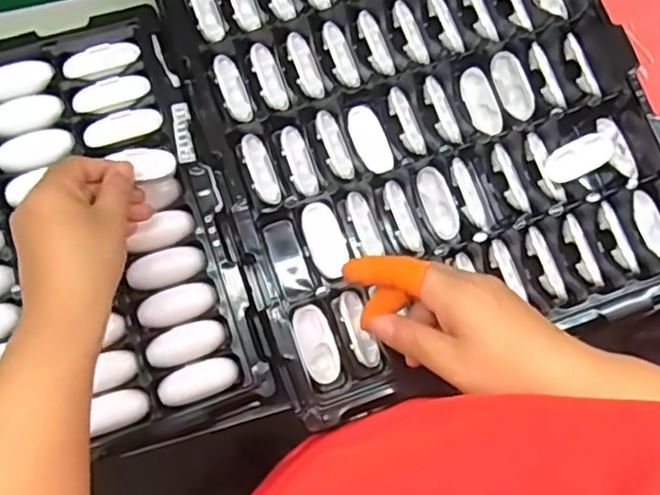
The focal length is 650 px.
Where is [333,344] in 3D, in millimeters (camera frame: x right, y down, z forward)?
(2, 73, 493)

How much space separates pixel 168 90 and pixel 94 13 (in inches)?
3.52

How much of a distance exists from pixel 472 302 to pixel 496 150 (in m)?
0.200

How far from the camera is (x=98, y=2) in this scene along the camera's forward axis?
536mm

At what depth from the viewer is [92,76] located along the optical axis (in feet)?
1.766

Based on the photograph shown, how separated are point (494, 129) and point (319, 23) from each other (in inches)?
6.58

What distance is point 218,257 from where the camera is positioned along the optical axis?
50.3 cm

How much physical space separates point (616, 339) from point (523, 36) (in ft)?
2.930

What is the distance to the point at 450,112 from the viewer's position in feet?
1.740

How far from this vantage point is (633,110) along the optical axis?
1.739 ft

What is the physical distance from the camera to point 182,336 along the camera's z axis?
0.507 m

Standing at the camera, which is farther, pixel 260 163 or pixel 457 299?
pixel 260 163

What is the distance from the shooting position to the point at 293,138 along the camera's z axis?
520mm

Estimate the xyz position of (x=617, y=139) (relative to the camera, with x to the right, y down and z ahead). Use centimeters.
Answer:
(23.6, -8.9, 53.8)

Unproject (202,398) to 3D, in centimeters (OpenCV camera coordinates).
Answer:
(-9.8, 11.6, 50.2)

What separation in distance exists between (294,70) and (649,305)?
323 millimetres

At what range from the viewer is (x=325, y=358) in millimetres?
496

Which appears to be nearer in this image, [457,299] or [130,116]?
[457,299]

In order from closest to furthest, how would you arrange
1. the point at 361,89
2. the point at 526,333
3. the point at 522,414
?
the point at 522,414 → the point at 526,333 → the point at 361,89

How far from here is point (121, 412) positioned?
48.3 cm

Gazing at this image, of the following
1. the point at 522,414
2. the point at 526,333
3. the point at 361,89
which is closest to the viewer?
the point at 522,414

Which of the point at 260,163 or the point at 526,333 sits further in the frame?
the point at 260,163

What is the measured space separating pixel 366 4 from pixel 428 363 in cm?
31.7
